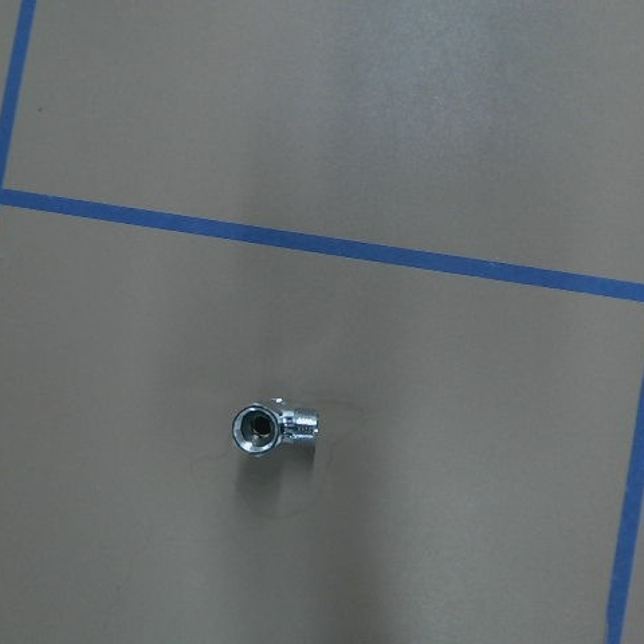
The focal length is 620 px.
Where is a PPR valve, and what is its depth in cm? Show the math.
Position in the image: (269, 423)
Edge pixels: (232, 434), (317, 416)
Size in the image = sqrt((317 - 232)**2 + (434 - 416)**2) = 87 px
Real size ~ 4.7 cm
Distance = focal length * real size / size in the image = 620 * 4.7 / 87 = 33.5 cm
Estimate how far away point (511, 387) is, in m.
0.352
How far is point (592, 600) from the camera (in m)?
0.344
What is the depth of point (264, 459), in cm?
36.5
